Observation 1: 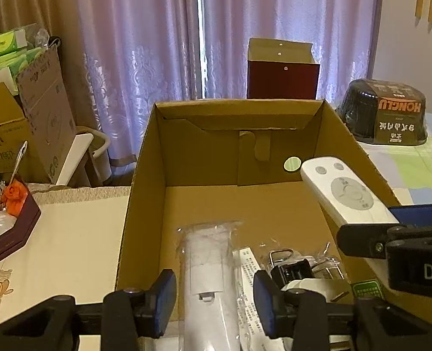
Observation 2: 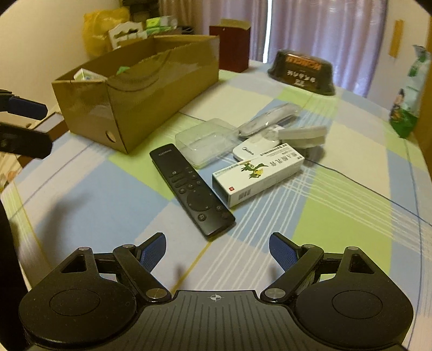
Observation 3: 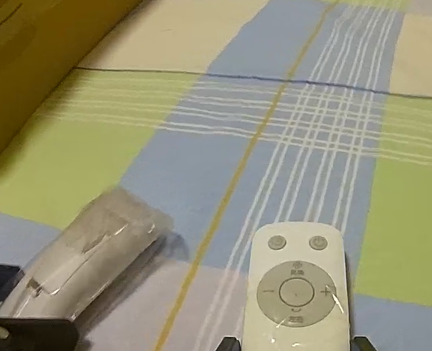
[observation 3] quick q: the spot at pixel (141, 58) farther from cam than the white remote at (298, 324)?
Yes
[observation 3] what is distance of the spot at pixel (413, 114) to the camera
0.273 meters
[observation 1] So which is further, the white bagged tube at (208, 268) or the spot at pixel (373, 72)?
The spot at pixel (373, 72)
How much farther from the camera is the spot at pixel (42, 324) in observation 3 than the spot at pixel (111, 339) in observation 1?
0.087 meters
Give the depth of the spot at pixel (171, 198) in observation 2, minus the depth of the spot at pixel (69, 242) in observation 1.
-0.473 meters
